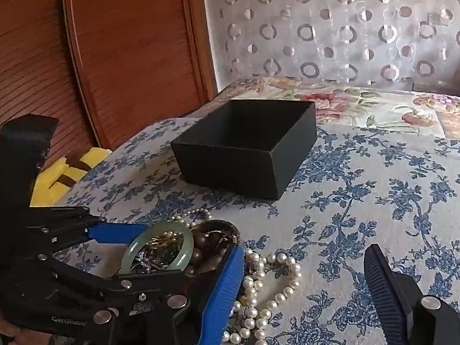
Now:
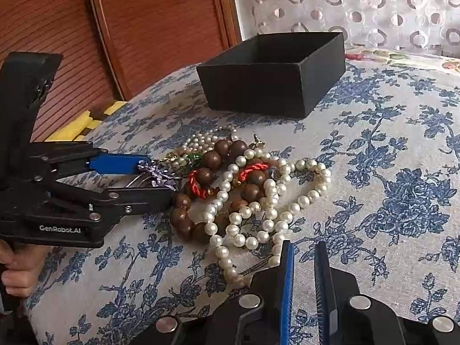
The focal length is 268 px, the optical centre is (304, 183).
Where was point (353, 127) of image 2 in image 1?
[325, 211]
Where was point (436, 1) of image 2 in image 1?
[407, 33]
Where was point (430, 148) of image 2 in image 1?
[398, 232]
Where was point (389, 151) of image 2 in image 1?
[358, 238]
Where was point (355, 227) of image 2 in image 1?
[327, 321]
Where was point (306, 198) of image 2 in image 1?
[282, 295]
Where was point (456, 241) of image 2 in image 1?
hidden
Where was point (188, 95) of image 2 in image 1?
[162, 160]
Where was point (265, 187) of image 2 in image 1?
[244, 286]
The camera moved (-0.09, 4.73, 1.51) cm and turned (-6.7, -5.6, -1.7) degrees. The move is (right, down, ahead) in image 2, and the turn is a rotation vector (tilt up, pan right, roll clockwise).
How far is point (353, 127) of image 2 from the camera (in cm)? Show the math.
In image 1: (325, 211)
Lens distortion: small
With the camera's turn undone = (325, 211) rotated by (6.7, 5.6, 1.7) degrees = (351, 181)
Parallax in y = 181 − 127 = 54 px
Pixels from centre = 181 − 183 = -2 px
Depth = (focal length × move down − pixels from centre × move ahead) / parallax = (268 × 4.73 − (-2) × 1.51) / 54 = (1267.64 − (-3.02)) / 54 = 1270.66 / 54 = 23.5 cm
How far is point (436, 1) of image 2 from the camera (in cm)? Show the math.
In image 1: (407, 33)
Lens distortion: too large to triangulate
Depth by eye ≈ 143.9 cm
